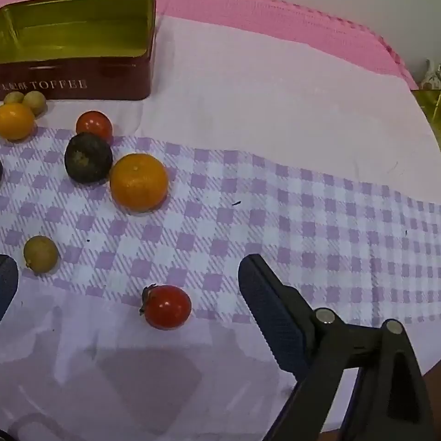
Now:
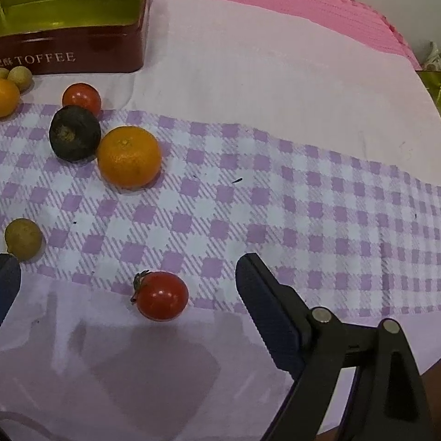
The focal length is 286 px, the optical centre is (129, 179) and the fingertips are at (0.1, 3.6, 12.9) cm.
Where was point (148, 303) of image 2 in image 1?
[155, 313]
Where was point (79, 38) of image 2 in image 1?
[91, 67]
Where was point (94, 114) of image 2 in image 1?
[106, 141]
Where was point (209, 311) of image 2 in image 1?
[209, 321]
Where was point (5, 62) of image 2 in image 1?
[20, 87]
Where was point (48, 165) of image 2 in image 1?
[62, 186]
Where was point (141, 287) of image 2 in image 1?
[149, 299]
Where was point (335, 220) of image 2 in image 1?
[327, 238]
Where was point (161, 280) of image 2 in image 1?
[167, 292]
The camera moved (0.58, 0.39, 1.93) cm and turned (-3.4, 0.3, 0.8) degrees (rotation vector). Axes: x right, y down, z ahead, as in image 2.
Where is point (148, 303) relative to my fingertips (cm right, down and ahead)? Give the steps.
Same point in image 1: (155, 313)
Lens distortion: too large to triangulate
Depth by eye ≈ 14.5 cm
Right of the camera ≈ 1.0 cm
Down from the camera ≈ 6.7 cm
From the fingertips = (right, down, depth) - fingertips = (1.0, 6.7, 14.5) - (0.1, 3.6, 12.9) = (0.9, 3.1, 1.6) cm
If I closed now, would that point be between the fingertips? no
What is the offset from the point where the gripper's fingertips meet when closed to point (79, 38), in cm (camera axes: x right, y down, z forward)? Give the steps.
Same point in image 1: (91, 67)
Lens distortion: too large to triangulate
Depth by eye ≈ 22.0 cm
Right of the camera ≈ -4.2 cm
Down from the camera ≈ -12.0 cm
From the fingertips = (right, down, depth) - fingertips = (-4.2, -12.0, 22.0) - (0.1, 3.6, 12.9) = (-4.3, -15.6, 9.1) cm
If I closed now, would that point be between the fingertips? no
